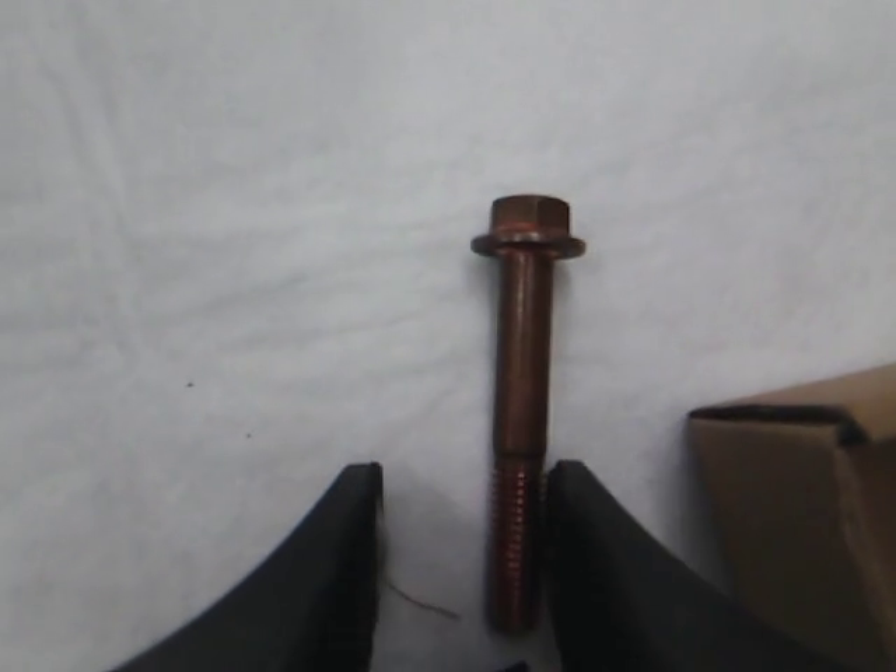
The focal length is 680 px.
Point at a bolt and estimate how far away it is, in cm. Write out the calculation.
Location: (527, 238)
Opposite edges: (528, 195), (528, 630)
Size in the image = 630 - 195 = 435 px
Actual size ~ 7.3 cm
Depth = focal length * actual size / size in the image = 680 * 7.3 / 435 = 11.4 cm
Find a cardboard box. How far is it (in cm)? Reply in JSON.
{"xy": [798, 461], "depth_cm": 9.1}
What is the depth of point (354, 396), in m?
0.125
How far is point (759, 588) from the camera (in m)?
0.106
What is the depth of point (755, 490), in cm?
10.3
